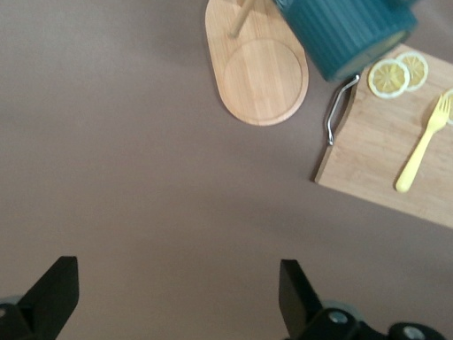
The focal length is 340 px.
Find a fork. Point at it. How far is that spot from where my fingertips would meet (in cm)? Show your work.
Where the fingertips would meet: pixel (179, 278), depth ≈ 16.4 cm
Fork: pixel (437, 122), depth ≈ 51.8 cm
Forward = object depth - fingertip depth = 51.8 - 16.4 = 35.4 cm
Right of the fingertips ≈ 37.1 cm
Down from the fingertips ≈ -10.2 cm
Total distance = √(forward² + right² + down²) = √(35.4² + 37.1² + (-10.2)²) = 52.3 cm
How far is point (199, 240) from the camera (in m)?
0.552
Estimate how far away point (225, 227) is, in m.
0.551
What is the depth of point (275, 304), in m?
0.578
